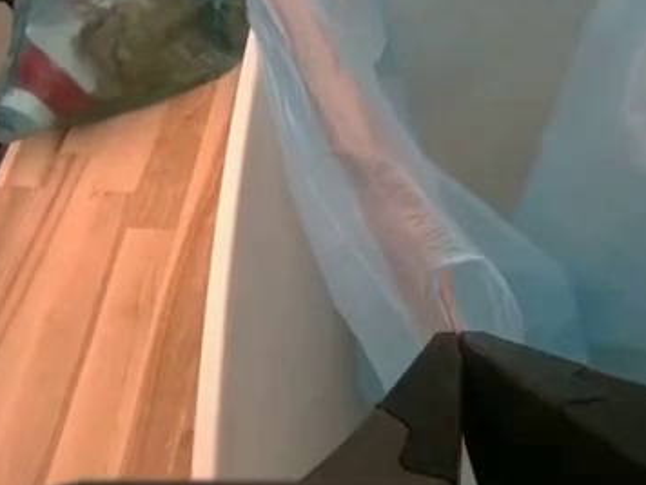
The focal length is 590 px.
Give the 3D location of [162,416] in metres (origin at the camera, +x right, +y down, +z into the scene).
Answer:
(-0.111, 0.123, 0.430)

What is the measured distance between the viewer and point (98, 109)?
55.9cm

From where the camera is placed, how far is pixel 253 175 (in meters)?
0.160

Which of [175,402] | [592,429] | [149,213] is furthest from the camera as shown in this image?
[149,213]

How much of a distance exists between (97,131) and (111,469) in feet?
0.996

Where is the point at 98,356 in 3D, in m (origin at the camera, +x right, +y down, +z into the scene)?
(-0.165, 0.086, 0.461)

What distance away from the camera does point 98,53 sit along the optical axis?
53.0cm

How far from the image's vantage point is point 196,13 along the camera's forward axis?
1.788 feet

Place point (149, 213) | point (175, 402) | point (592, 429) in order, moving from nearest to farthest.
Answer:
point (592, 429) < point (175, 402) < point (149, 213)

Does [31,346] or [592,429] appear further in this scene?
[31,346]

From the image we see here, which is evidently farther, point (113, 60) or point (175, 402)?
point (113, 60)

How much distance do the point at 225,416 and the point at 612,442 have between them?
100 millimetres

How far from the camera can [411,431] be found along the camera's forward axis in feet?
0.222

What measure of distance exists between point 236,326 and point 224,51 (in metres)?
0.474

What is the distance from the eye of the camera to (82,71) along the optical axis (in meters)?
0.534

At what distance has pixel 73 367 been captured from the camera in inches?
18.16

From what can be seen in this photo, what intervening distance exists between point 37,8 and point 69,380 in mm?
308

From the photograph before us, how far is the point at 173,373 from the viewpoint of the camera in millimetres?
444

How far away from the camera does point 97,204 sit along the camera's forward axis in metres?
0.531

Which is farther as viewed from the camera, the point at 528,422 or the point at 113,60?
the point at 113,60

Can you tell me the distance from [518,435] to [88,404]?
43.5cm

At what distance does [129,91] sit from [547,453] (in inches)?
21.87

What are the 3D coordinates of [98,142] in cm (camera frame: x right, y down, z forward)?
(-20.0, -9.0, 56.3)
